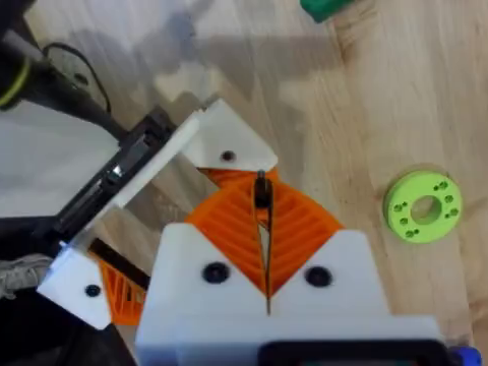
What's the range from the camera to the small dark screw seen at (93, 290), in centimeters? roughly 25 centimeters
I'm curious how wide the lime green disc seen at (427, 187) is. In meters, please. roughly 0.09 meters
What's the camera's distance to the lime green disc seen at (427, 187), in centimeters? roughly 42 centimeters
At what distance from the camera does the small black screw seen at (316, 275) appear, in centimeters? roughly 14 centimeters
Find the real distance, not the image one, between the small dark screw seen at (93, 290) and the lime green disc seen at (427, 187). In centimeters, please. roughly 35 centimeters
